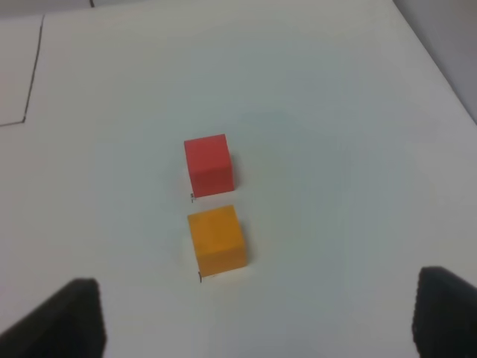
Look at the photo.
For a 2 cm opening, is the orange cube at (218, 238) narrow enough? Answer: no
